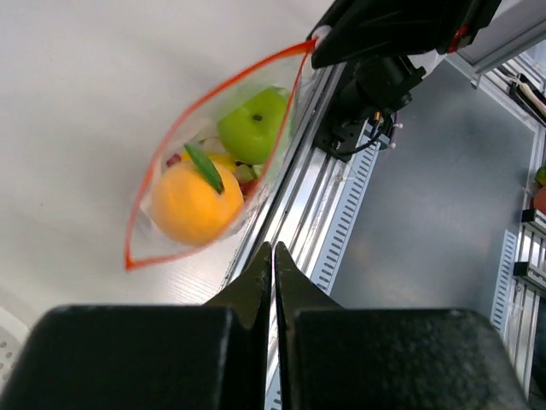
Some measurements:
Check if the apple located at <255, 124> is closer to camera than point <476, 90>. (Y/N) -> Y
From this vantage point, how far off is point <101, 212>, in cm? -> Close to 40.4 cm.
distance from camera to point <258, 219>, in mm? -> Estimated at 481 mm.
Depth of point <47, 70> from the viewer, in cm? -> Depth: 41.0 cm.
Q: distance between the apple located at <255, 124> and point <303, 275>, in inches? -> Around 9.6 in.
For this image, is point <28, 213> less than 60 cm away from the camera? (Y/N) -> Y
